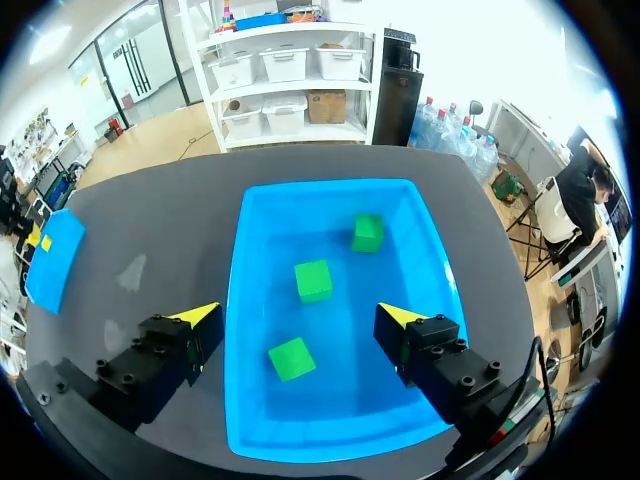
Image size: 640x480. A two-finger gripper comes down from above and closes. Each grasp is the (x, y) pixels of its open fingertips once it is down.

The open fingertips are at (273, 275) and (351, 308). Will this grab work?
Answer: No

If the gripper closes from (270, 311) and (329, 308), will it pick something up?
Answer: No

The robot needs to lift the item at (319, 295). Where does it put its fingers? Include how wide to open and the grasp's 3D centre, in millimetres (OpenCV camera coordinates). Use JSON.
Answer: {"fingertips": [[287, 292], [339, 280]], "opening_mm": 52, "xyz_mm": [6, 53, 205]}

